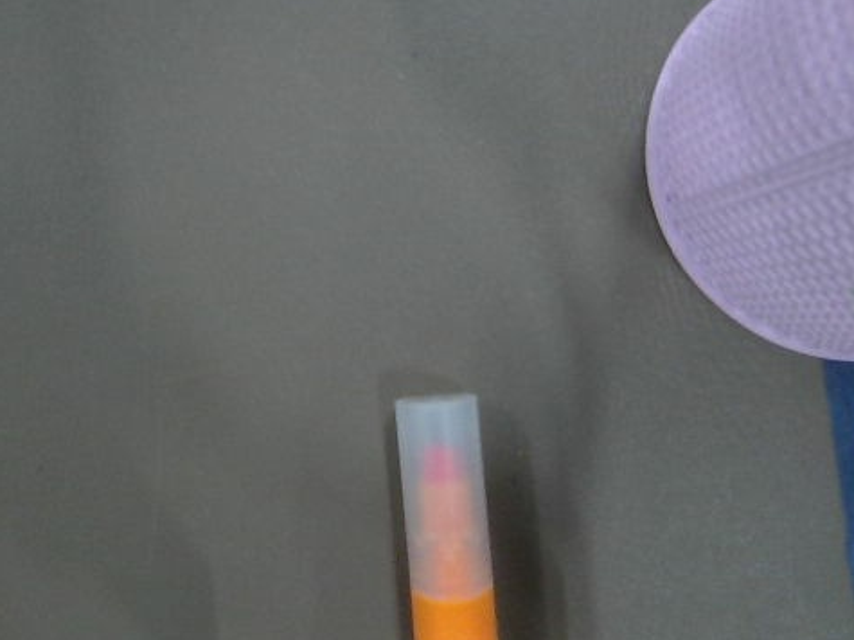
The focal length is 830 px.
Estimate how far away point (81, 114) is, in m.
0.172
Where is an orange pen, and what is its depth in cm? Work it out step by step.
Location: (441, 455)
Edges: (408, 547), (487, 541)
Span in the image = sqrt((487 - 408)**2 + (547 - 541)**2) = 79 px
Physical span ~ 1.5 cm
Distance = focal length * physical span / span in the image = 830 * 1.5 / 79 = 15.8 cm
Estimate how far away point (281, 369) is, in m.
0.169
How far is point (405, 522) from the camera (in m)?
0.167
